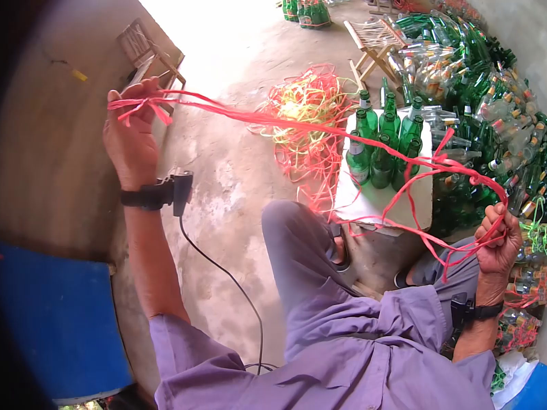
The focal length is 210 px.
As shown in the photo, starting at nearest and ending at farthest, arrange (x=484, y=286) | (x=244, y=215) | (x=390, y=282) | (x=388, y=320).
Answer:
(x=484, y=286) → (x=388, y=320) → (x=390, y=282) → (x=244, y=215)

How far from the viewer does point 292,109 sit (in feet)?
3.260

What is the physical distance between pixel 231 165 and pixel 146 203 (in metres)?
0.912

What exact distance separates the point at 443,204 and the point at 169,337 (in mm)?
885

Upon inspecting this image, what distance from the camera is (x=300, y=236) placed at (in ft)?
1.456

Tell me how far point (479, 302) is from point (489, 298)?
0.072ft

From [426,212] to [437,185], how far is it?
0.533 ft

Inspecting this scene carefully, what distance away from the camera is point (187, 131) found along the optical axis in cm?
134.5

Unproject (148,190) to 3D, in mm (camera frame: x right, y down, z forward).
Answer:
(-169, -19, 245)

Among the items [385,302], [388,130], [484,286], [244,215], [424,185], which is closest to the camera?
[484,286]

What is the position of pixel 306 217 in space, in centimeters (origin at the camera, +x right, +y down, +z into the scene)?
(7.4, 2.7, 46.9)

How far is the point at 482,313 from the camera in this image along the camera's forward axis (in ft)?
0.589

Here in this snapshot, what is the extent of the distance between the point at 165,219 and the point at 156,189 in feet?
3.758

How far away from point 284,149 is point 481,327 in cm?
102.3

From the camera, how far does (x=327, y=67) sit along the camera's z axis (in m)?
1.032

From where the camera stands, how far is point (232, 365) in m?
0.235

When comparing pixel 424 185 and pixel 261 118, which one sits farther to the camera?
pixel 424 185

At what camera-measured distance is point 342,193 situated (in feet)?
2.173

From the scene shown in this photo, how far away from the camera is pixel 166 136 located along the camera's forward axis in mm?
1428

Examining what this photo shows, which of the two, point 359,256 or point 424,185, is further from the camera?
point 359,256

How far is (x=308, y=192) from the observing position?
0.931m

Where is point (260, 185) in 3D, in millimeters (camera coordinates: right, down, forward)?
(-68, -99, 1048)
